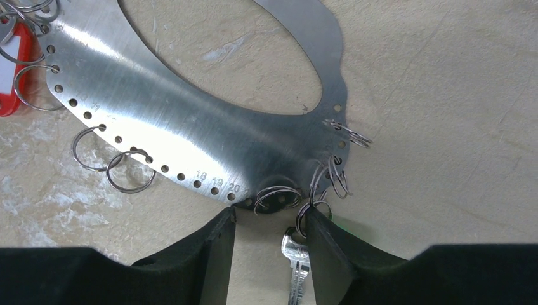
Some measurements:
Q: When handing tools across in bottom-to-top image order, which of the red-tagged key near (17, 47) or the silver key near (294, 250) passes over last?
A: the red-tagged key
Q: If a detector's box slid from the red-tagged key near (17, 47) onto the silver key near (294, 250) by mistake, did it slide left or right?
A: right
Q: In top-left-origin pixel coordinates, is the y of the silver key near (294, 250) minus the y of the red-tagged key near (17, 47) negative or positive?
A: positive
Q: Turned a quarter turn counterclockwise, would the silver key near (294, 250) sit above the red-tagged key near (17, 47) in the picture?
A: yes
